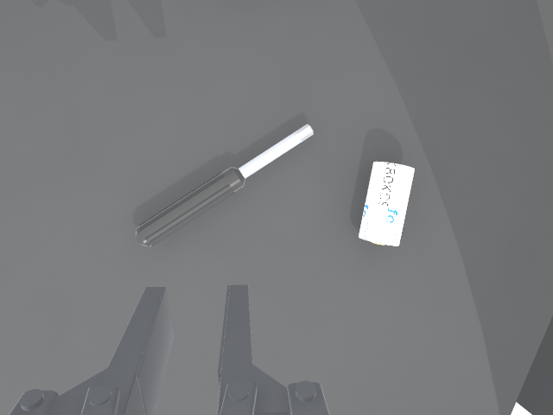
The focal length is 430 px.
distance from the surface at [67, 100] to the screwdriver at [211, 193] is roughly 0.106 meters
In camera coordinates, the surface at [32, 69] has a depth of 0.260 meters.
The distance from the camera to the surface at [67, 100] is 0.263 meters.
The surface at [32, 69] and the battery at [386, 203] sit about 0.231 meters from each other.
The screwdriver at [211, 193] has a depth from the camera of 0.261 meters.
